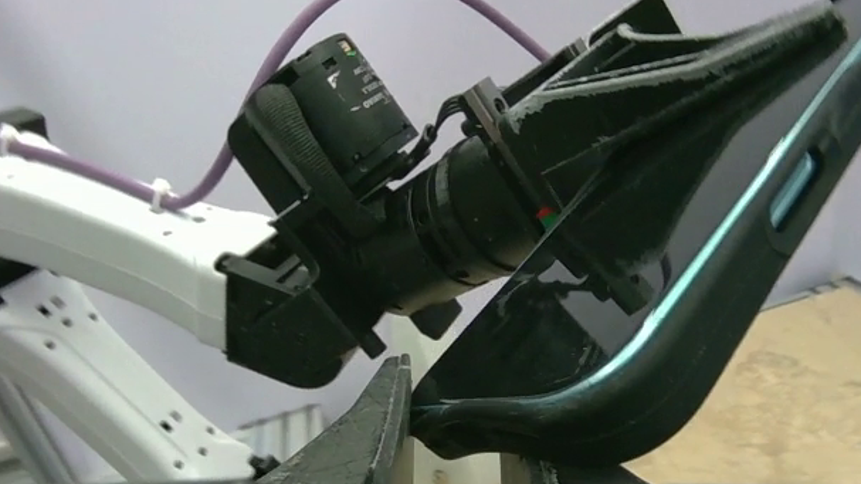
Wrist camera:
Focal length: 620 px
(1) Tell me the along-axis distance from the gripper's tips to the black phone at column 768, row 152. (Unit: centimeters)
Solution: around 0.7 centimeters
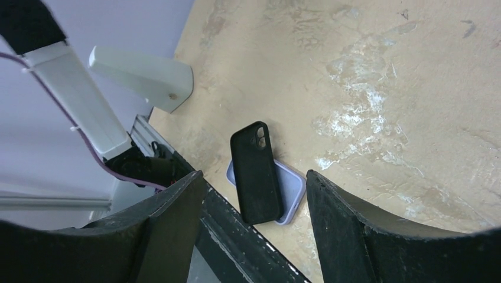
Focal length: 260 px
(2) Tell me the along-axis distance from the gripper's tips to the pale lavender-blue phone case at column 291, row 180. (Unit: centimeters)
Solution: around 13.1 centimeters
